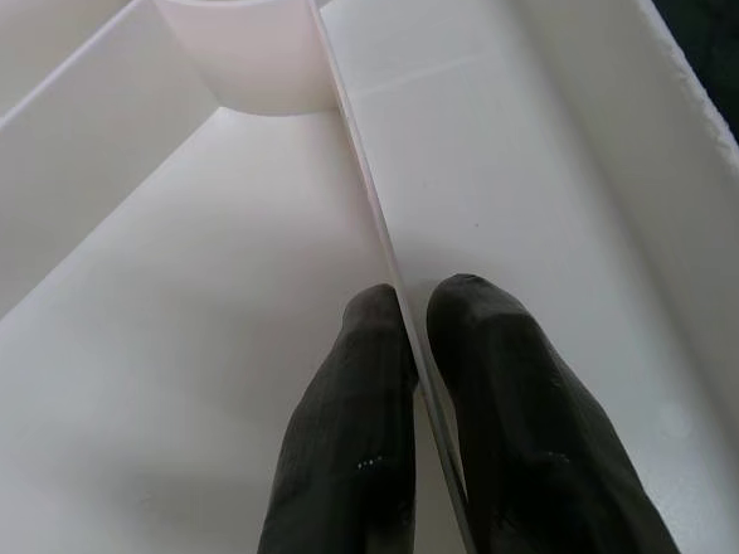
Prompt: What is the direct line distance between point (117,64) and point (684,367)? Report lengths in inches. No need to be exact. Just the number.
Response: 5

Prompt: please estimate depth for point (359,291)
Report lengths in inches. No need to be exact. Just the number.
Response: 4

Prompt: Given point (471,103) and point (157,518), return the one closer to the camera.
Response: point (157,518)

Prompt: Let me check the distance from point (471,103) to point (468,471). Report lengths in inches. No need to be exact. Just the number.
Response: 3

Prompt: Can you tell me whether point (684,367) or point (468,471) is closer to the camera?
Response: point (468,471)

Prompt: I'd like the distance from the camera to point (117,64). Report lengths in inches. No need to be exact. Just the number.
Response: 4

